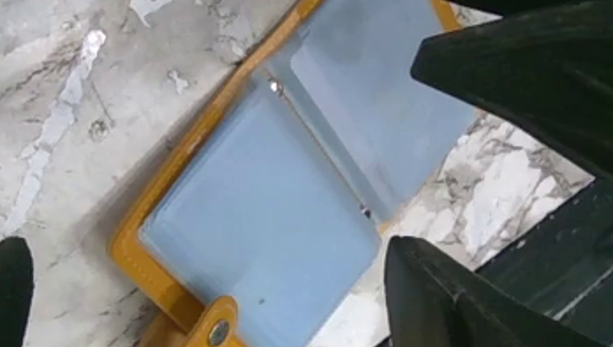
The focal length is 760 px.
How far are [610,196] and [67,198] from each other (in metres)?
0.326

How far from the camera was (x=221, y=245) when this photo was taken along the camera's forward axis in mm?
247

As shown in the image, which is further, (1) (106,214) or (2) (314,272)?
(2) (314,272)

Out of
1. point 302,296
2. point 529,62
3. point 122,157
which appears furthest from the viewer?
point 302,296

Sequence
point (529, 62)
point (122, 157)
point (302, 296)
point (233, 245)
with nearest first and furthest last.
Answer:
point (529, 62), point (122, 157), point (233, 245), point (302, 296)

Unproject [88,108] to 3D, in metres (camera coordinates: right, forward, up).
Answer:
(-0.063, 0.217, 0.019)

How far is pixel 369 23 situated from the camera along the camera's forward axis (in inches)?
10.43

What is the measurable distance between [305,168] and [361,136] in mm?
29

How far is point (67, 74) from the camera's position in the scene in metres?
0.210

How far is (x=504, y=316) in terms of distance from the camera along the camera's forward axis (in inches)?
4.05

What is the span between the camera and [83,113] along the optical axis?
216mm

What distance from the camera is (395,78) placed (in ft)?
0.923

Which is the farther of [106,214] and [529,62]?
[106,214]

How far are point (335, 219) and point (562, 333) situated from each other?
0.596ft

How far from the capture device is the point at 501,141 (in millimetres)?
358

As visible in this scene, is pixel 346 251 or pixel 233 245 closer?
pixel 233 245

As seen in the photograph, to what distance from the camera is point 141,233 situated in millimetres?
226

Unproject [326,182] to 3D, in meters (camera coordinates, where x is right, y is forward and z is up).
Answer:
(0.006, 0.272, -0.003)

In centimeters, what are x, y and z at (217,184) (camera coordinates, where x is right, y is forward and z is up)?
(-2.8, 23.9, -0.3)

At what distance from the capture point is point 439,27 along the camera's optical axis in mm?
291

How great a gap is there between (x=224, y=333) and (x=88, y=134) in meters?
0.077

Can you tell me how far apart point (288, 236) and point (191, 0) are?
0.087 m

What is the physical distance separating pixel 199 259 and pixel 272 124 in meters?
0.049
